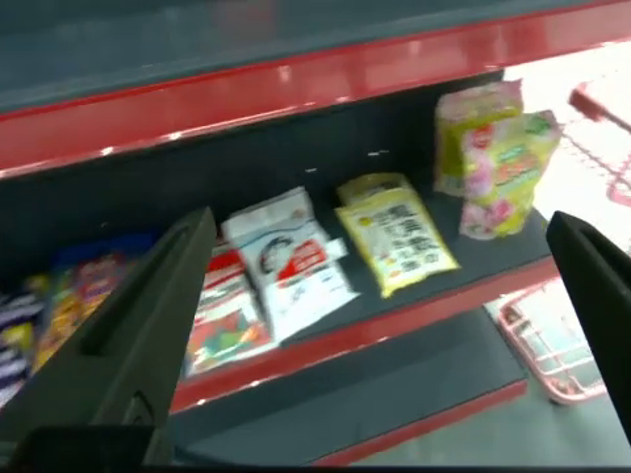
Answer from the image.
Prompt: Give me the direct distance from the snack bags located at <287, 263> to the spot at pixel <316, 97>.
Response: Approx. 361 millimetres.

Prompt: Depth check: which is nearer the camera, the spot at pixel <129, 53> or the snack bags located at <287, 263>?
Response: The spot at pixel <129, 53>.

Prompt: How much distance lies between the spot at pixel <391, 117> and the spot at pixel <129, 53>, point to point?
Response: Approx. 495 millimetres.

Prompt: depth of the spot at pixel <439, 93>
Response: Approx. 743 millimetres.

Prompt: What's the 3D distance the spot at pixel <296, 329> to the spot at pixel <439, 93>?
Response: Approx. 468 millimetres.

